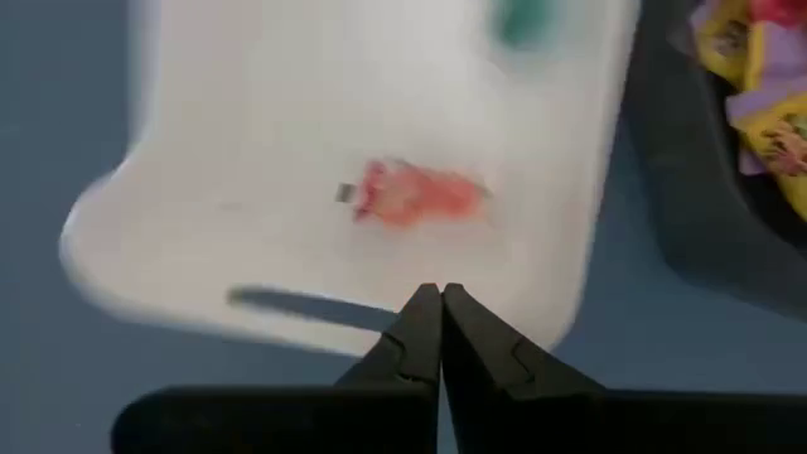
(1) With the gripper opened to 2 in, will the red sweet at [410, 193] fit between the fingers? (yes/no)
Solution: Yes
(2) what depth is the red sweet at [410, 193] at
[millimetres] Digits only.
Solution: 179
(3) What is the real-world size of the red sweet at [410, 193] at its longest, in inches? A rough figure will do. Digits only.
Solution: 2
